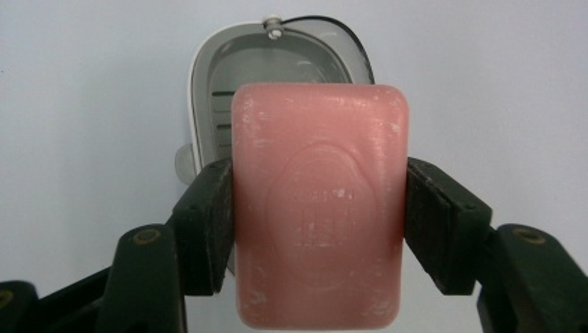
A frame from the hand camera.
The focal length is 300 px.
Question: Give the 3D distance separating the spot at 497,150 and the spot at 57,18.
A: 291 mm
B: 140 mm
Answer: A

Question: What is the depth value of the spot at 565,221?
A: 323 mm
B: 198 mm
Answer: B

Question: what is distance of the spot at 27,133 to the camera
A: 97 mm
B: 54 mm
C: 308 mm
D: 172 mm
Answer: D

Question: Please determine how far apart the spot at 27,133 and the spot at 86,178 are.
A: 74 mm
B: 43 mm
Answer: B

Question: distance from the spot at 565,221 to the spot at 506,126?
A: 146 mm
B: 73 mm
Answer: B

